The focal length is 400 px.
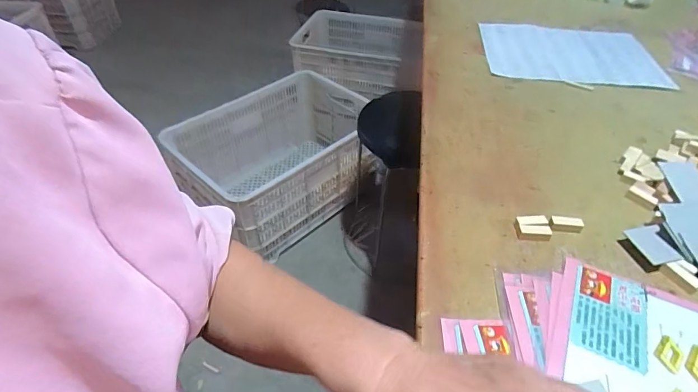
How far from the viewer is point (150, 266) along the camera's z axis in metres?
0.221

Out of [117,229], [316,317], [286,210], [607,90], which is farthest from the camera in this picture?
[286,210]

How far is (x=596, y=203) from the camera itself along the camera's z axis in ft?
1.439

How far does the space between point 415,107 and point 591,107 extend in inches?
19.89

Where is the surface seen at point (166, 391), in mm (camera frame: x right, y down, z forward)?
(-95, 102, 211)

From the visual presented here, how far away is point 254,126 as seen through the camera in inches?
59.87

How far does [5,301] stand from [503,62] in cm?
71.8

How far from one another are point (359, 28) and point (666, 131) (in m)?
1.809

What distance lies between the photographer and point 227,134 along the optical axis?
1457 millimetres

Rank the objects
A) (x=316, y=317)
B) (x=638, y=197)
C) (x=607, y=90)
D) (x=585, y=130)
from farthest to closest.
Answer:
(x=607, y=90) → (x=585, y=130) → (x=638, y=197) → (x=316, y=317)

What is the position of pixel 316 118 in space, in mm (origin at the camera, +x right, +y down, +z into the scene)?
(-142, -341, 1777)

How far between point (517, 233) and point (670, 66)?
53.0 cm

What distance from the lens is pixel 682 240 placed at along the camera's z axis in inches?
14.85

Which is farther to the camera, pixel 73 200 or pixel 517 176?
pixel 517 176

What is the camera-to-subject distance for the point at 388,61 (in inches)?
68.09

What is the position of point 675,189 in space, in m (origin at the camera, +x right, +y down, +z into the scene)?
(0.345, -0.007, 0.428)

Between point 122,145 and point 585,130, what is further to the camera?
point 585,130

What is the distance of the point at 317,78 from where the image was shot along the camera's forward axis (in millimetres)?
1527

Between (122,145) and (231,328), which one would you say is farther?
(231,328)

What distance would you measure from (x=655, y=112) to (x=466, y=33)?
37.7cm

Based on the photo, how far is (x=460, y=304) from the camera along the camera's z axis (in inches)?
13.51

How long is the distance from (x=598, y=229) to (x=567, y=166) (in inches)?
3.99

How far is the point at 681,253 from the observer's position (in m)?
0.373
